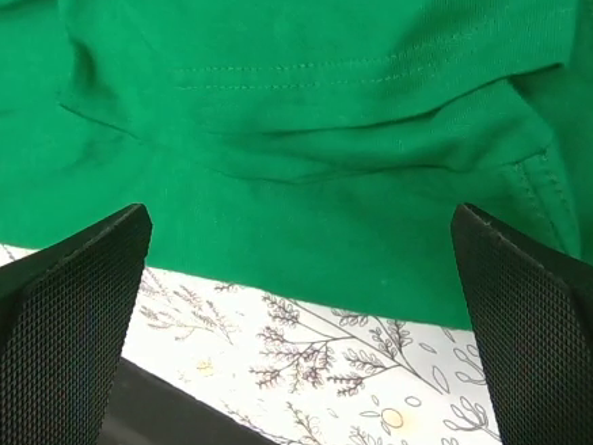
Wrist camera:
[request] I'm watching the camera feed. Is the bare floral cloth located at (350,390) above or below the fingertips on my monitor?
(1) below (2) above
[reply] 1
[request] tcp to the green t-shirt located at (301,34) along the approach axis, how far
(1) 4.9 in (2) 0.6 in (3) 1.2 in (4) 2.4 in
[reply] 4
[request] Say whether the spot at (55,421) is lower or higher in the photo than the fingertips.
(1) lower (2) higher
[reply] 1
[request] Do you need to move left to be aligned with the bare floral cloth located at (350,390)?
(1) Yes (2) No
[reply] 2
